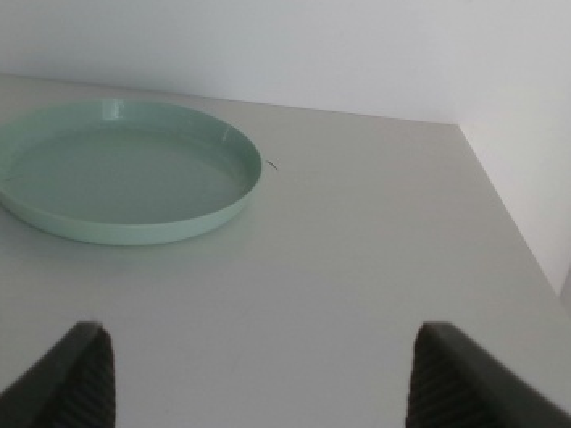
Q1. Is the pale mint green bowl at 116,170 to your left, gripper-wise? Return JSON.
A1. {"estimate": true}

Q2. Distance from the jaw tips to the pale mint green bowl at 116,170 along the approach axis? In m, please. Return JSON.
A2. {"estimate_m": 0.370}

